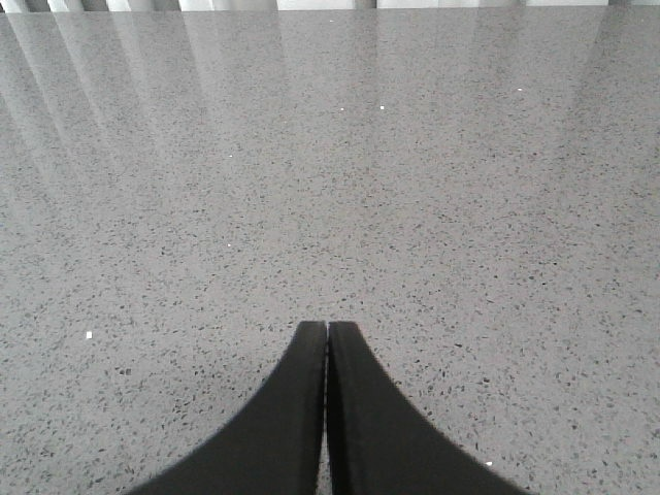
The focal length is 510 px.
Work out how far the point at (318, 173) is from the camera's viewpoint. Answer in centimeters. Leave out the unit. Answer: 40.8
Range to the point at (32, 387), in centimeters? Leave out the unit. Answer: 27.7
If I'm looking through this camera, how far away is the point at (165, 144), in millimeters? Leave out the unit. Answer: 451
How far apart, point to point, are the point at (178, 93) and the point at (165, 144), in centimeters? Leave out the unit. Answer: 9.5
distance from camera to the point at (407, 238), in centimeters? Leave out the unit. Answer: 34.8
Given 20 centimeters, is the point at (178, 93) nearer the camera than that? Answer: no
